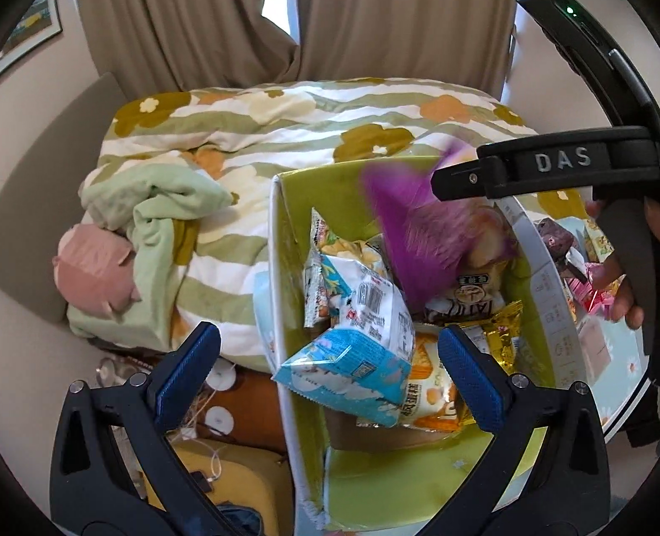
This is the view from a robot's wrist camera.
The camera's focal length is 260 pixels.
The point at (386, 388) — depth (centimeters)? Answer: I'd say 16.2 centimeters.
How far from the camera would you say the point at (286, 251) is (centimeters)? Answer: About 22.5 centimeters from the camera.
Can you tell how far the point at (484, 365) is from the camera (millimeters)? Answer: It's about 76 millimeters away.
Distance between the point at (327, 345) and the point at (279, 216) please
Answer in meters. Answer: I get 0.123 meters.
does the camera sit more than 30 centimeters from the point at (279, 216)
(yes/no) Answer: No.
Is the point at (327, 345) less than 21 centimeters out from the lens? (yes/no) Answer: Yes.
